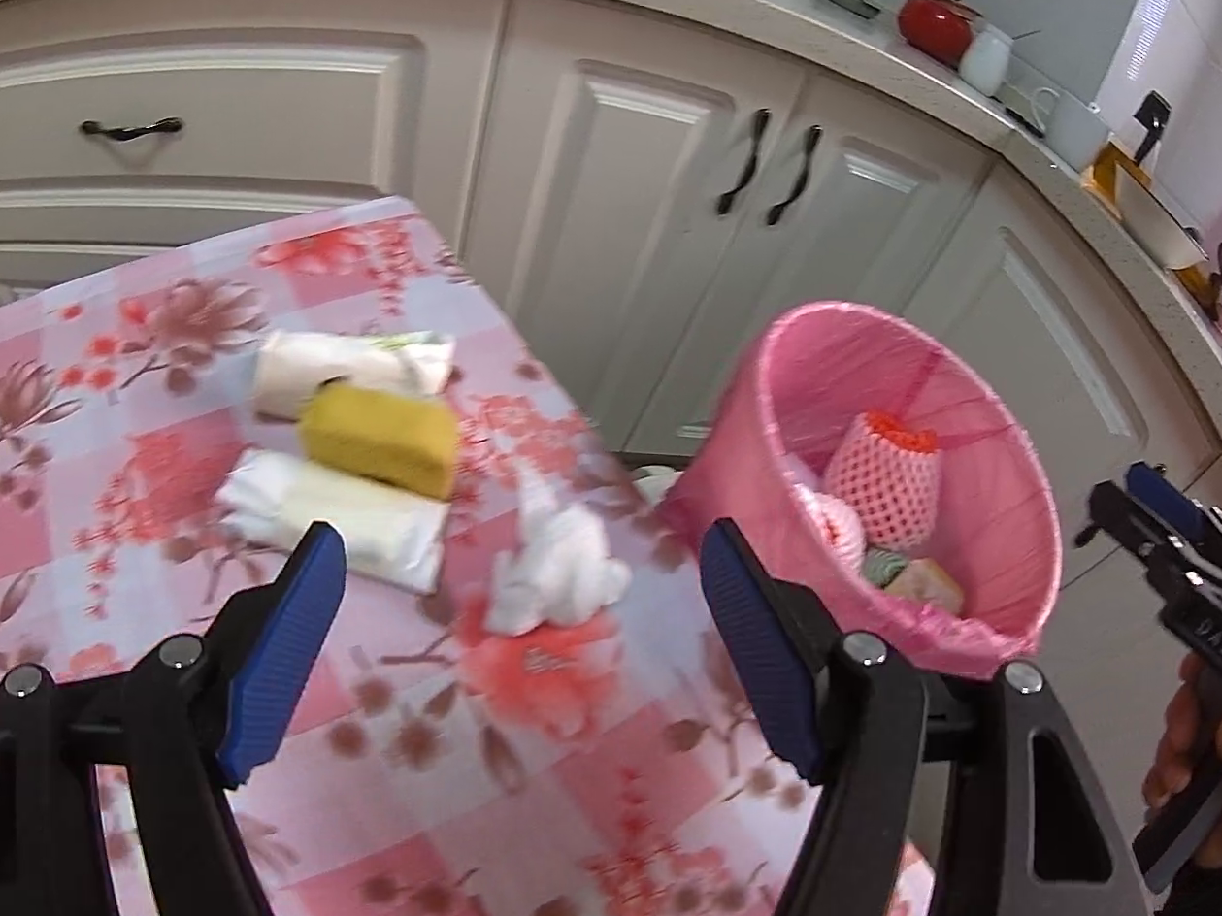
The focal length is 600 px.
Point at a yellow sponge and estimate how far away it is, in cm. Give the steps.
Location: (393, 439)
Opposite edges: (298, 422), (456, 453)
Span in pixels = √((456 - 298)² + (453 - 422)²) = 161 px
Actual span ≈ 6.7 cm
Distance from the camera = focal length · actual span / span in pixels = 600 · 6.7 / 161 = 25.0 cm
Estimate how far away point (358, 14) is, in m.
0.430
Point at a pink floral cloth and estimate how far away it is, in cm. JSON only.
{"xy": [550, 816], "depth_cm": 18.9}
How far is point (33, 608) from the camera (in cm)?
18.8
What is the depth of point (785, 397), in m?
0.388
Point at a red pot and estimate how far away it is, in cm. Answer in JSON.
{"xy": [939, 23], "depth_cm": 65.6}
